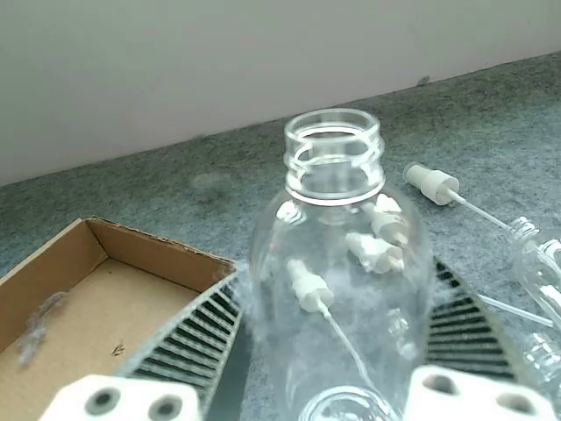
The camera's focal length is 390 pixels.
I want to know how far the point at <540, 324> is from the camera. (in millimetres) 214mm
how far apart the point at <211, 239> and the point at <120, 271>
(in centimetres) 7.2cm
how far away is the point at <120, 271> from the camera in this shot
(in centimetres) 30.2cm
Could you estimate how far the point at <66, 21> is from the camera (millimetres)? 368mm
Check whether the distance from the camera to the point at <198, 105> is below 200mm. No
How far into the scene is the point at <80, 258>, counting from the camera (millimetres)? 299mm
